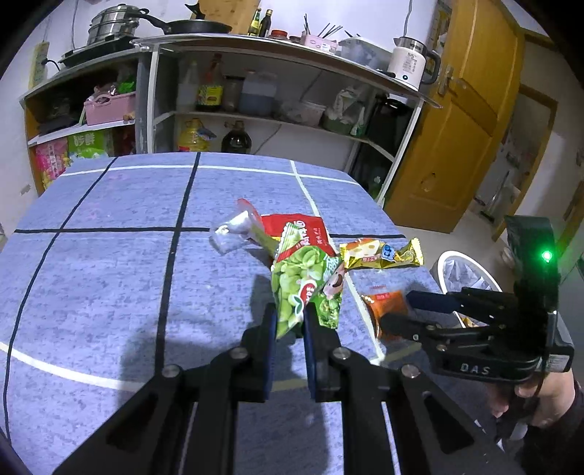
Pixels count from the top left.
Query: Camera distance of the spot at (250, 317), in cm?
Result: 16.1 cm.
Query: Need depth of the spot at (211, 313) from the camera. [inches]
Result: 6.1 in.
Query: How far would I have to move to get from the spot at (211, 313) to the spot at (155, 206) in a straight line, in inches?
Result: 6.0 in.
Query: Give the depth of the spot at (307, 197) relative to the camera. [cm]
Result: 31.5 cm.
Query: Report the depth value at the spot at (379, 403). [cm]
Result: 5.0 cm.
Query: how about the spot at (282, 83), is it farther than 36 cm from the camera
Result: Yes.
